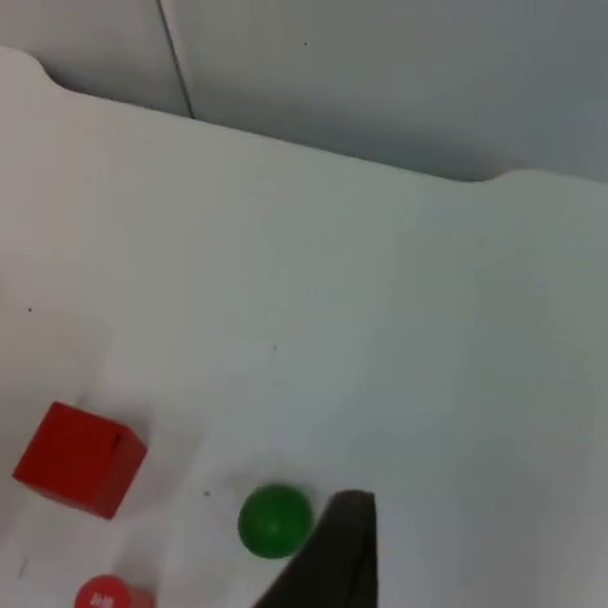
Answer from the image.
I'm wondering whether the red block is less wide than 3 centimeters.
Nope.
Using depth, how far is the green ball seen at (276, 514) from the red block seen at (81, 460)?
About 11.7 centimeters.
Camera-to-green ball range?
It's roughly 46.3 centimeters from the lens.
